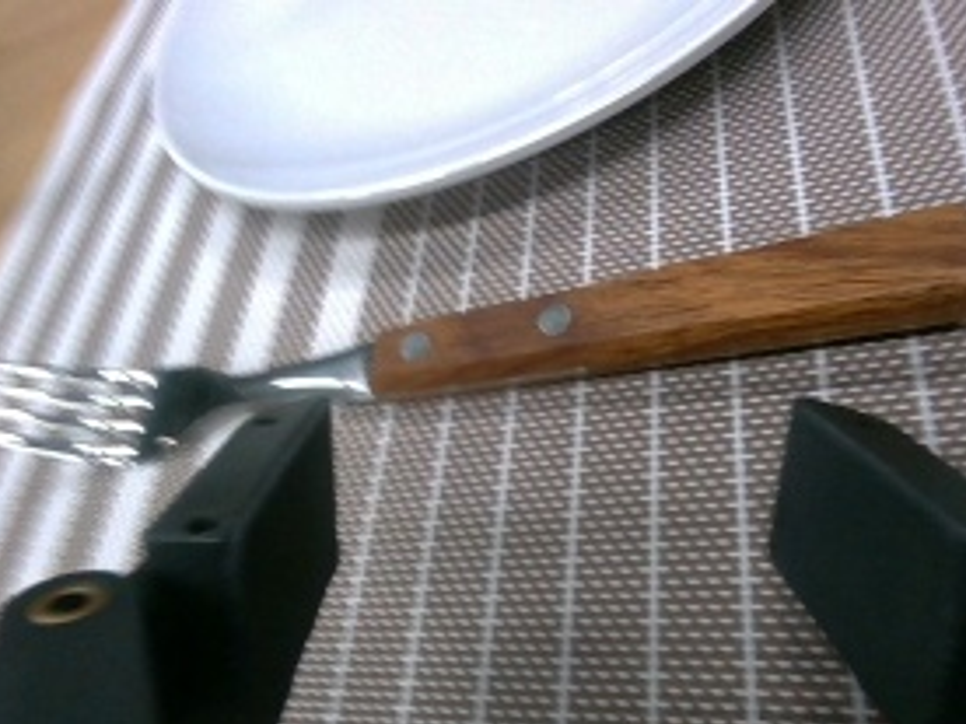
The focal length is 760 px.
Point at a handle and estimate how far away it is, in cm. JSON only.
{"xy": [887, 274], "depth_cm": 10.4}
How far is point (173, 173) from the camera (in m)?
0.23
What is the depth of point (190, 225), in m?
0.21
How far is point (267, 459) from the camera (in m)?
0.08
